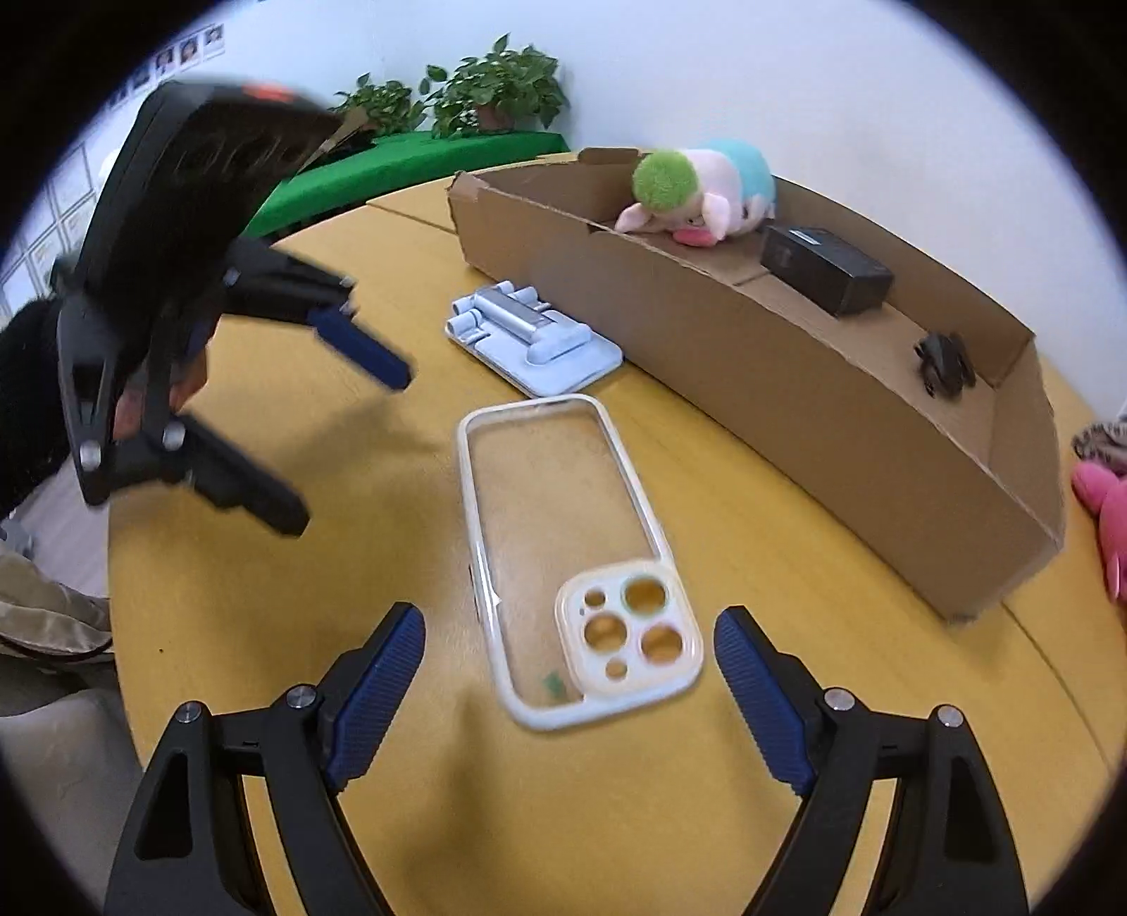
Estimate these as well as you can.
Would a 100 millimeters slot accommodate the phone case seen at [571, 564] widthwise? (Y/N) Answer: Y.
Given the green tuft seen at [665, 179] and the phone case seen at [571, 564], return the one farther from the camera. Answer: The green tuft.
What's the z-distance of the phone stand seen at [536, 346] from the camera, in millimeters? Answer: That's 222 millimeters.
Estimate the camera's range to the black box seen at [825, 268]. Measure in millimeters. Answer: It's about 285 millimeters away.
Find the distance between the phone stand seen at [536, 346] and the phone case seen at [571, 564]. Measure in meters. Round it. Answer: Just about 0.12 meters.
